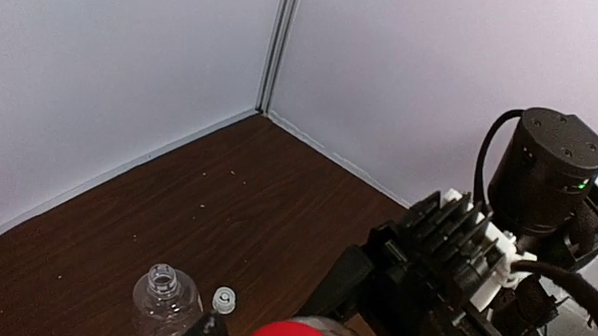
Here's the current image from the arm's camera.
Panning which way, left or right, would be a mistake if you want the bottle at 165,294 centred in the shot?

Right

Someone directly in front of the camera, looking back at it, wants to face the bottle at 165,294. Should they turn left or right?

Right

